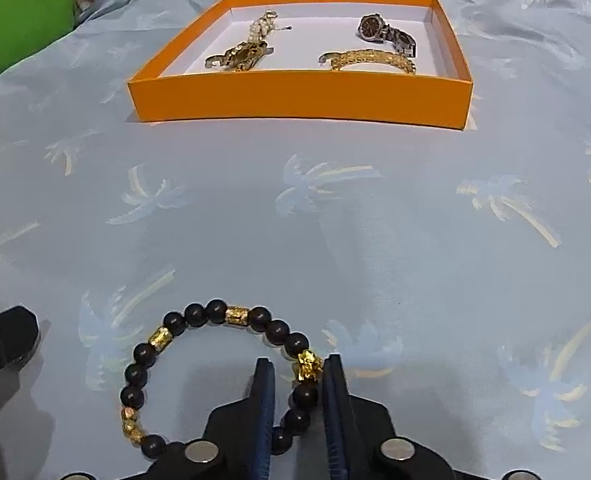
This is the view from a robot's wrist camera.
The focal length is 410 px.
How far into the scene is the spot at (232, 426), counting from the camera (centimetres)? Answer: Approximately 8.7 centimetres
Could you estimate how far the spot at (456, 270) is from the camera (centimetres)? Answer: Approximately 15.2 centimetres
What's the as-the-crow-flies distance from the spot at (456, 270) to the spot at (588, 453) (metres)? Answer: Approximately 0.087 metres
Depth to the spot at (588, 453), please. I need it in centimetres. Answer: Approximately 9.5 centimetres
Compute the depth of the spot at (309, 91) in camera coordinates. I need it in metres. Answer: Approximately 0.223 metres
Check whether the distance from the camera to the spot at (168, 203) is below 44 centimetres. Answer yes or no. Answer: Yes
